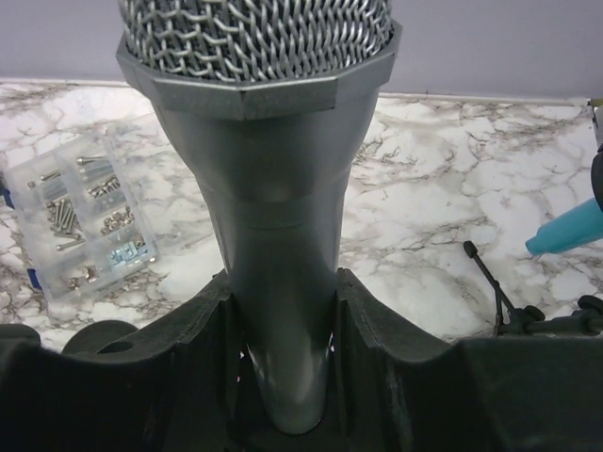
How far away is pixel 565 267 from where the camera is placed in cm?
47.7

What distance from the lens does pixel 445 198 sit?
0.507 metres

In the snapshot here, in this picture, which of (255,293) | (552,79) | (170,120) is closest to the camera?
(170,120)

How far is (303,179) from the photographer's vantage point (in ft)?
0.253

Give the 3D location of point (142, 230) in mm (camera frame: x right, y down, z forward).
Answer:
(-214, 3, 489)

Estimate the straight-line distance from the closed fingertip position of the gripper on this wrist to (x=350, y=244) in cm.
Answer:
34.5

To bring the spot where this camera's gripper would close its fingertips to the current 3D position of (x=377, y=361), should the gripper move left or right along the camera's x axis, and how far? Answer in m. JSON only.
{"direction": "right", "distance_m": 0.018}

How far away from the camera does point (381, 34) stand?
0.224ft

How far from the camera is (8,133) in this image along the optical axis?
1.773 ft

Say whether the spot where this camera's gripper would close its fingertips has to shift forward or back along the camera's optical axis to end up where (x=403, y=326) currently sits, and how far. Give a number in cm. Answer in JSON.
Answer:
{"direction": "back", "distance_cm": 6.3}

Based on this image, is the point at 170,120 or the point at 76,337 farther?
the point at 76,337

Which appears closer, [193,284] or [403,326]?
[403,326]

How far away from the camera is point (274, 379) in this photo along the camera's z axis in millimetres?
135

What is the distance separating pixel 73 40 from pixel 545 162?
677 mm

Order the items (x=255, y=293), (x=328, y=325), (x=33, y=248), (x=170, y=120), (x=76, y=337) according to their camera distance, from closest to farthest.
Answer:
1. (x=170, y=120)
2. (x=255, y=293)
3. (x=328, y=325)
4. (x=76, y=337)
5. (x=33, y=248)

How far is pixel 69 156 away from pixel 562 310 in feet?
2.250

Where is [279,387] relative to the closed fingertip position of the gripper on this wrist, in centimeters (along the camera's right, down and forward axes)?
(-0.3, 4.0, -1.1)

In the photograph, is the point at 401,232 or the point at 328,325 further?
the point at 401,232

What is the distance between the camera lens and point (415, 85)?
55.2 centimetres

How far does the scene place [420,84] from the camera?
0.550 metres

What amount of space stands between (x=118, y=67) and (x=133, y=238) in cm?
26.4

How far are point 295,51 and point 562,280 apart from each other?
53.8 cm

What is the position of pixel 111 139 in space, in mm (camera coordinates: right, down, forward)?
(-280, -129, 535)

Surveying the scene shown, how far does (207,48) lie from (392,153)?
49.5cm

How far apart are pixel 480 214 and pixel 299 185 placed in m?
0.485

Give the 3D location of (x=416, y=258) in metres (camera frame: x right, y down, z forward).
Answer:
(0.147, 0.040, 0.482)

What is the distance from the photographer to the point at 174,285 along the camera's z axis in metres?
0.473
